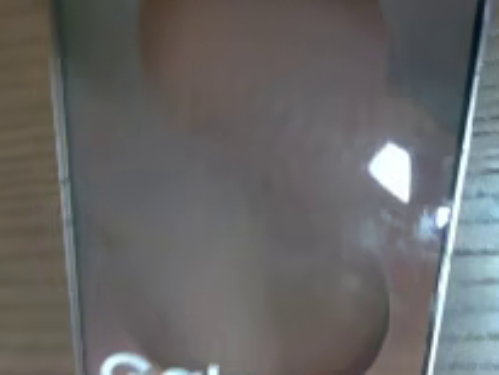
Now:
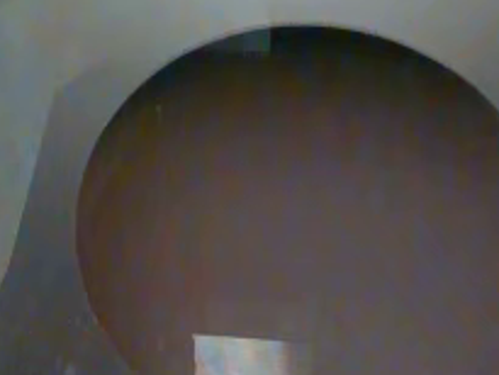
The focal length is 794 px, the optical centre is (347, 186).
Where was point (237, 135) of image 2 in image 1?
out of view
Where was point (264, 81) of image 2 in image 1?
out of view
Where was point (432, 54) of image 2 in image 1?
out of view
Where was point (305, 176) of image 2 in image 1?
out of view
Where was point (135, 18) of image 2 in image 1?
out of view
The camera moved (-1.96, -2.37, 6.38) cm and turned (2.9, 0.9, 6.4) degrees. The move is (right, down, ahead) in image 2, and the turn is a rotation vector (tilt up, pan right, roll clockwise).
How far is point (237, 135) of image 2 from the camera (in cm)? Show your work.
In image 1: out of view, so can't triangulate
Estimated depth ~ 7.3 cm
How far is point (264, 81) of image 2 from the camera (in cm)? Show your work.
In image 1: out of view, so can't triangulate
Estimated depth ~ 7.2 cm
